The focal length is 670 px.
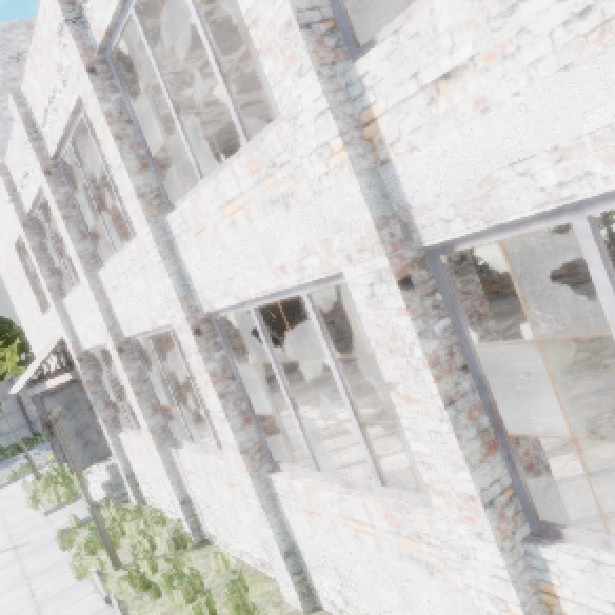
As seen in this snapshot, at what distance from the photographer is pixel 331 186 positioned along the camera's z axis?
4788mm

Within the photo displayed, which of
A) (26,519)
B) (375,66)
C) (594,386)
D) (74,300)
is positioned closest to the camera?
(375,66)

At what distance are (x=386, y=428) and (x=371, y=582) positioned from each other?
3967mm

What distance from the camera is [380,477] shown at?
6506mm

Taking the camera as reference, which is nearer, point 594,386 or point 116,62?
point 116,62

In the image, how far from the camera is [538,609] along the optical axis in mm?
4833

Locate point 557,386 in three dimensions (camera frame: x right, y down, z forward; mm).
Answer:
(3642, 1136, 9854)

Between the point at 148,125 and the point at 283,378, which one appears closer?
the point at 283,378

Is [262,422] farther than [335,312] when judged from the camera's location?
No

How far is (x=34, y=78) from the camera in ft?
36.6

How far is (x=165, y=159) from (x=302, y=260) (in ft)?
11.6

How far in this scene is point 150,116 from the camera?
858cm

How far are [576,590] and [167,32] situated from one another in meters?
8.34

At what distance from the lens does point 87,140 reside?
13.0m

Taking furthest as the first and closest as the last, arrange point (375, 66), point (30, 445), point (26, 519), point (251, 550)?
point (30, 445), point (26, 519), point (251, 550), point (375, 66)

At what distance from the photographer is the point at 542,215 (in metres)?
3.76

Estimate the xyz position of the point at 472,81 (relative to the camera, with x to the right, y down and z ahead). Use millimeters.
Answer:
(907, -1246, 3655)

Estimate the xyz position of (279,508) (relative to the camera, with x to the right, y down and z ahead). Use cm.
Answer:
(-37, 259, 882)

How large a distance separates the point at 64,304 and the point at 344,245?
13.0 m

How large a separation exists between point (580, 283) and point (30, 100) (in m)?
12.8

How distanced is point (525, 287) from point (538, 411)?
9.02 metres

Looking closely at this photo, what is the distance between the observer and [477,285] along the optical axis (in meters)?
4.90

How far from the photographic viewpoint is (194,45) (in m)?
10.2
